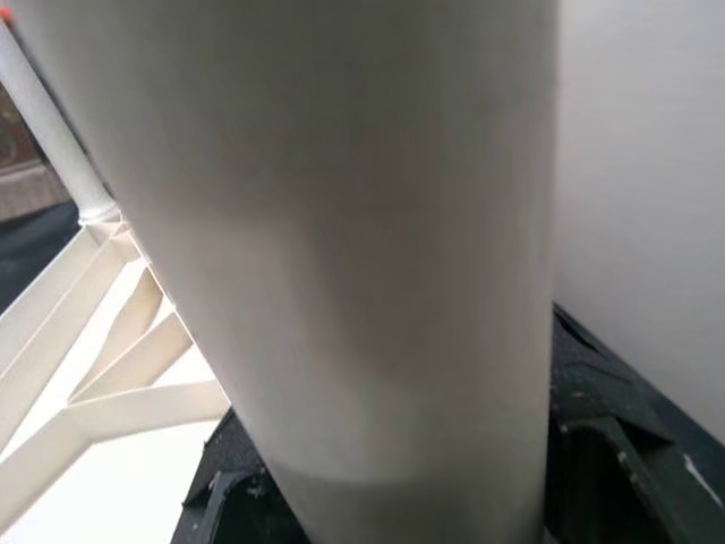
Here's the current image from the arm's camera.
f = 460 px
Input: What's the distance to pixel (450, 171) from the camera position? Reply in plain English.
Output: The z-distance from the camera to pixel (450, 171) is 45 millimetres.
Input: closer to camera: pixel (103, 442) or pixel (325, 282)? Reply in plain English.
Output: The nearer to the camera, of pixel (103, 442) and pixel (325, 282), is pixel (325, 282).
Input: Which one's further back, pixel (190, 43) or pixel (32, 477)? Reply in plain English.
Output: Given pixel (190, 43) and pixel (32, 477), the farther one from the lens is pixel (32, 477).
